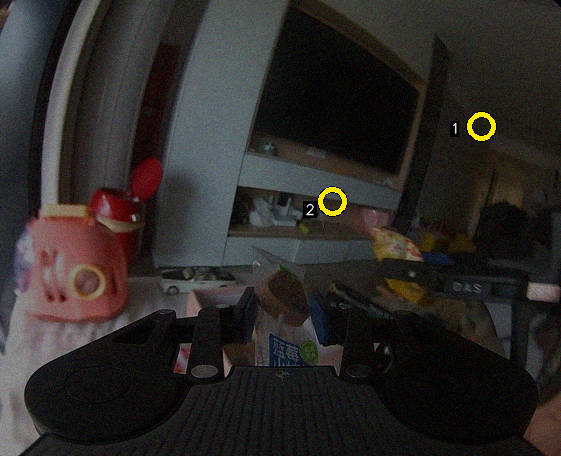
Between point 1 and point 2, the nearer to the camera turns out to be point 2.
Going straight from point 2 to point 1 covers 3.48m.
